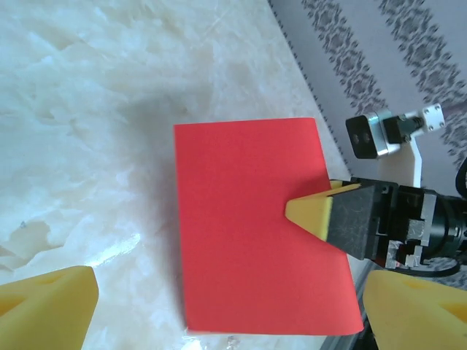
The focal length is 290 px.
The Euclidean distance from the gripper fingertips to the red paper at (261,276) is 14 centimetres.
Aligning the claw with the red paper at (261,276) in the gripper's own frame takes 2 centimetres right and 10 centimetres down.
